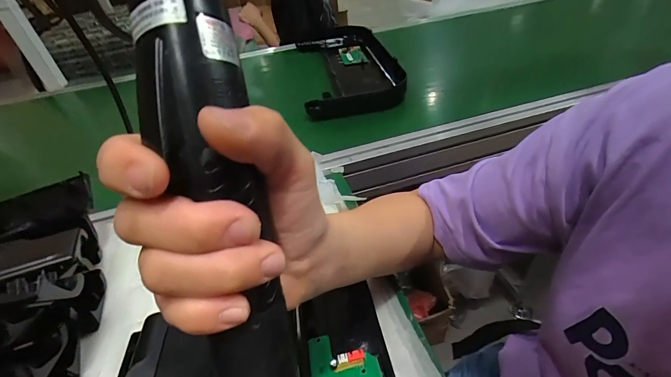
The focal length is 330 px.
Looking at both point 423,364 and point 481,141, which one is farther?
point 481,141

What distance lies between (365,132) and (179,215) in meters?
0.625

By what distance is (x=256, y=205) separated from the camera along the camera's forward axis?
148 millimetres

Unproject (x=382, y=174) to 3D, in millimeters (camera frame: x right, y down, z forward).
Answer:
(79, -23, 546)

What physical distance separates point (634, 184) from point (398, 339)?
0.208 metres

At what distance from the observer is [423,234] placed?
310mm

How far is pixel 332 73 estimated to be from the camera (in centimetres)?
81.5

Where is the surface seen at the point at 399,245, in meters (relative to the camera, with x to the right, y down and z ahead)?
(0.054, 0.048, 0.277)

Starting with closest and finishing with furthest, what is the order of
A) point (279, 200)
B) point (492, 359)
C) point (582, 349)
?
1. point (279, 200)
2. point (582, 349)
3. point (492, 359)

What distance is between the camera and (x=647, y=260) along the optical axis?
190mm

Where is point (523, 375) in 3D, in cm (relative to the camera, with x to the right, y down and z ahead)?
(19.6, 19.4, 34.3)

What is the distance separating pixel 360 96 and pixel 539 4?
916mm

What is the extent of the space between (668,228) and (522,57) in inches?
48.80

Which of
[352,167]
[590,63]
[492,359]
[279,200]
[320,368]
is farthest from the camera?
[590,63]

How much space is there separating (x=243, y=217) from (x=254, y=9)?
4.742 feet

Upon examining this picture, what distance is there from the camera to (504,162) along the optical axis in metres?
0.282

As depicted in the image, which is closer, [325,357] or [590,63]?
[325,357]

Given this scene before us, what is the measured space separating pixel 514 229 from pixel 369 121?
1.424ft

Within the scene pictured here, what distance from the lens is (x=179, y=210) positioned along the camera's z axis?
0.367 ft

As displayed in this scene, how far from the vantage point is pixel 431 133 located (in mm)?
546

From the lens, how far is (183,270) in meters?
0.113

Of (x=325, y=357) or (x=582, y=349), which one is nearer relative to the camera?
(x=582, y=349)

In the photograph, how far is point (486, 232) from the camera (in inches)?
11.39
